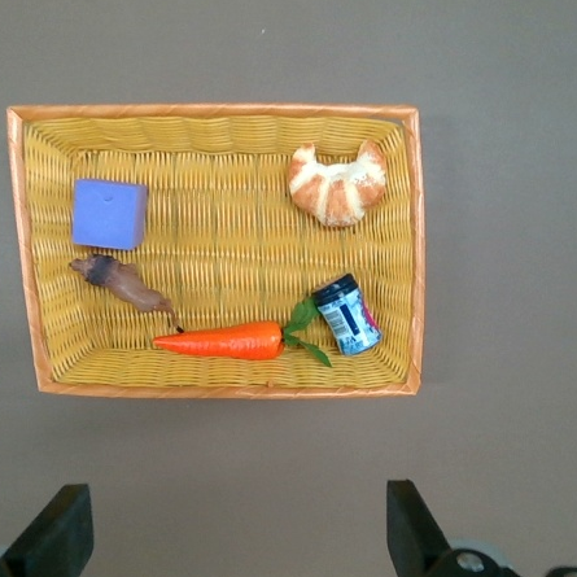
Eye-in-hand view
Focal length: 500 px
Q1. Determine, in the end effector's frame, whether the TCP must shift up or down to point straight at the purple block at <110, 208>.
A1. up

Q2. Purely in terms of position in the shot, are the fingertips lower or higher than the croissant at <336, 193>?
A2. lower

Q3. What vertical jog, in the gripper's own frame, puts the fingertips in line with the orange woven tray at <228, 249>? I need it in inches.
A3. 3.0 in up

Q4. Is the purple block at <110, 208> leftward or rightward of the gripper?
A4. left

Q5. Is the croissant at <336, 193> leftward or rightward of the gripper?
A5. right

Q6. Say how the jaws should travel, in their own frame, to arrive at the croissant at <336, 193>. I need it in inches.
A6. 3.0 in right, 5.2 in up, 13.7 in forward

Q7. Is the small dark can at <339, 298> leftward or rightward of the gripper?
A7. right

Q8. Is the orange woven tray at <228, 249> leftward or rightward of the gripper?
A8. left

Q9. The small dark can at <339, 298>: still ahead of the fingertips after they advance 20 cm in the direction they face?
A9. yes

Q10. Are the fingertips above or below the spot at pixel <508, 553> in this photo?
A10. above

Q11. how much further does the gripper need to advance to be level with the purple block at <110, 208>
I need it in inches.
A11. 13.3 in

